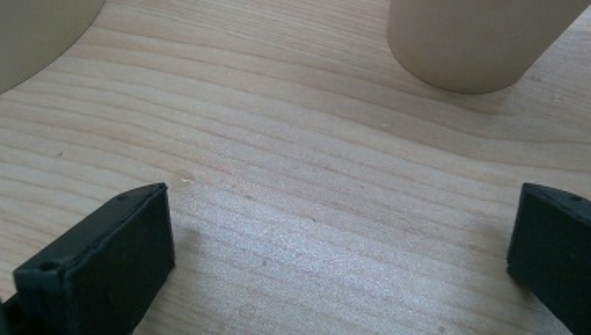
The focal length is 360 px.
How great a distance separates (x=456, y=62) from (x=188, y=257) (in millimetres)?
100

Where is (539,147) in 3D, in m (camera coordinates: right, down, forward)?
(0.080, -0.006, 0.113)

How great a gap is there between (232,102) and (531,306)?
0.109 metres

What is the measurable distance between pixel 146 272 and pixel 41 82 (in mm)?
99

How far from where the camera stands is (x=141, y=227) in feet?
0.238

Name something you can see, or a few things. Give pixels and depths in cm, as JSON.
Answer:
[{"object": "small paper cup", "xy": [487, 26], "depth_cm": 9.4}]

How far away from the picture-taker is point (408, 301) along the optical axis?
9.4cm

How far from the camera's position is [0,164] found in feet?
0.384

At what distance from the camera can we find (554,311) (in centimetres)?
7.2

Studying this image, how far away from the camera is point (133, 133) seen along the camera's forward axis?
4.75 inches

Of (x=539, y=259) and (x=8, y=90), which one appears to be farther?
(x=8, y=90)

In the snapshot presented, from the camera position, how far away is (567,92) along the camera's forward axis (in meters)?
0.122

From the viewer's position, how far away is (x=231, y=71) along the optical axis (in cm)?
13.1

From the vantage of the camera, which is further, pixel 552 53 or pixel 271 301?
pixel 552 53

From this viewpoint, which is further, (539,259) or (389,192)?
(389,192)

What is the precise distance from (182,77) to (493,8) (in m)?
0.101

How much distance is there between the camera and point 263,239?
0.103m

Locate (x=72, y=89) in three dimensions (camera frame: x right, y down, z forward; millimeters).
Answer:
(-80, -28, 130)
